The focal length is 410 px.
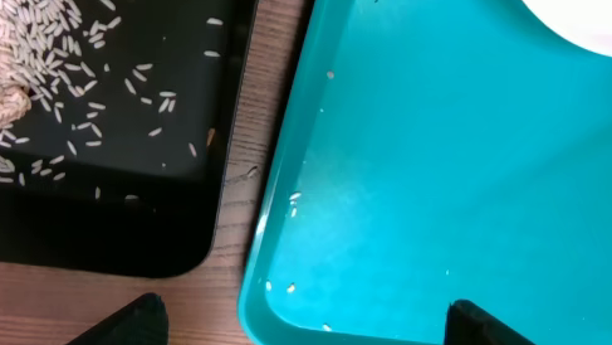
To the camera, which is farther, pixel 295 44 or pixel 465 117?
pixel 465 117

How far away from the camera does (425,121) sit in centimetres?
19.8

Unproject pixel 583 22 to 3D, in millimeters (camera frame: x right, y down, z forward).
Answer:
(118, -64, 171)

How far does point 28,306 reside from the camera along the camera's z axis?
0.768 feet

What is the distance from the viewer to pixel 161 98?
181 mm

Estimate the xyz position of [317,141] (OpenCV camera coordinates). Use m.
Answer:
(0.005, -0.015, 0.197)

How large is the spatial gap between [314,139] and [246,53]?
51 millimetres

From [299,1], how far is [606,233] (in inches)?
8.89

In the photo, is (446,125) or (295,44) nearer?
(295,44)

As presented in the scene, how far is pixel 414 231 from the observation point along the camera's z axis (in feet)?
0.75

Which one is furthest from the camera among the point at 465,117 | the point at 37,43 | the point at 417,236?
the point at 417,236

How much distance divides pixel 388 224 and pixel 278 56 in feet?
0.36

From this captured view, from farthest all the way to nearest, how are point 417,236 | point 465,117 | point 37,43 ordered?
point 417,236, point 465,117, point 37,43

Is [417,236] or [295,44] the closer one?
[295,44]

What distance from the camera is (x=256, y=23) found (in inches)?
6.79

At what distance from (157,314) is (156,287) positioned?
0.523ft

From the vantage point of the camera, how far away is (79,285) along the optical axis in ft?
0.75

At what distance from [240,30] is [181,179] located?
78 millimetres

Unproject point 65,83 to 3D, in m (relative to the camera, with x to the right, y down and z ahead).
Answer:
(-0.103, -0.038, 0.174)

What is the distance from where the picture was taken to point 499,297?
262mm

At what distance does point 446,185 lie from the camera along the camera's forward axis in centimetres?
21.7

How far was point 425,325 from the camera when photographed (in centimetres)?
26.8

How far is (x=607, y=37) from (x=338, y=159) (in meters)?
0.13
